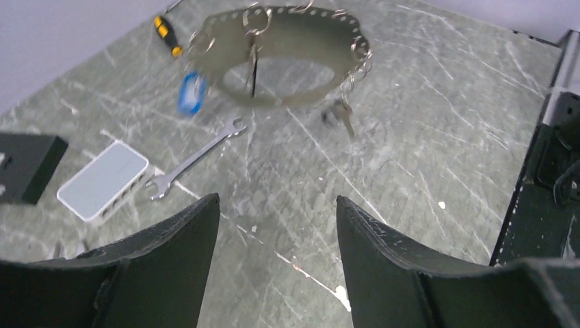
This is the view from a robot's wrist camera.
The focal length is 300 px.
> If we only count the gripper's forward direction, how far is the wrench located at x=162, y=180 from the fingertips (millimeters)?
154
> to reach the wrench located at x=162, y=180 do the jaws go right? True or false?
False
